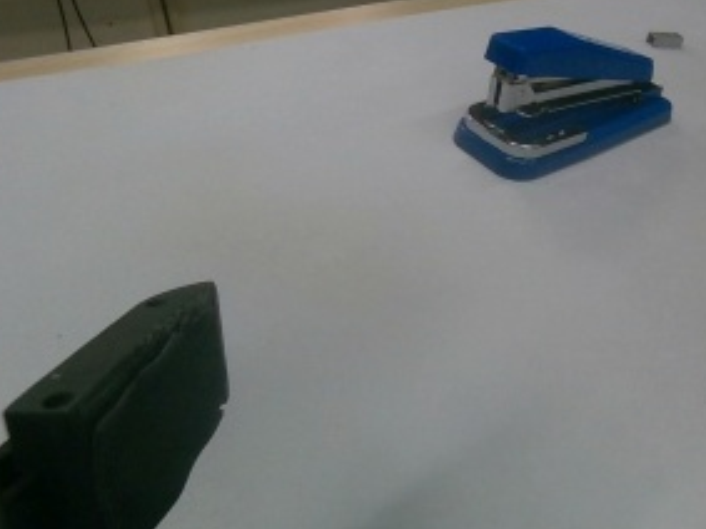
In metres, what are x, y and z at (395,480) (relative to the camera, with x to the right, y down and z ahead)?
(0.012, 0.061, 0.153)

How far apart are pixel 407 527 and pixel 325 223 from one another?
0.440 feet

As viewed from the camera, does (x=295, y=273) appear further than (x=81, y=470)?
Yes

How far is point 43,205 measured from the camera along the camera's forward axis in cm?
25.4

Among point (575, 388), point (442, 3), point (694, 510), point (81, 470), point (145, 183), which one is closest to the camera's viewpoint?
point (81, 470)

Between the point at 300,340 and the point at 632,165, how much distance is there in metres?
0.199

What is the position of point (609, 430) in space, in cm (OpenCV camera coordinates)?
(8.0, 5.2, 16.1)

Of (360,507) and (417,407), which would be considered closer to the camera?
(360,507)

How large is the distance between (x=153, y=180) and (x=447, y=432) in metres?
0.184

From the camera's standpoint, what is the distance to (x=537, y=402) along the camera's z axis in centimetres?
16.9

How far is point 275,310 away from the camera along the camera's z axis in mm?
203

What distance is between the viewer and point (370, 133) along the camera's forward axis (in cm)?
29.8

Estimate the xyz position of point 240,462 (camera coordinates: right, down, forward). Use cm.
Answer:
(-3.2, 5.7, 15.9)

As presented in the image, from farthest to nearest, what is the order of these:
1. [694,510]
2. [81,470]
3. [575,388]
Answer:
1. [575,388]
2. [694,510]
3. [81,470]

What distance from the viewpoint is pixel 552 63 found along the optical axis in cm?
24.7

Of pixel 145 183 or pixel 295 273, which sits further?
pixel 145 183

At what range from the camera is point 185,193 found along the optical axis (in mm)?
259

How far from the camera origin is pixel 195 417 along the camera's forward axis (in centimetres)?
8.3

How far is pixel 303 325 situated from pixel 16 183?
16.5 cm

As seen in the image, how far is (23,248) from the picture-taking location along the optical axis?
0.761ft

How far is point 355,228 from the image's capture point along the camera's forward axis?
237 millimetres

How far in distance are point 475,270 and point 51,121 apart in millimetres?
245
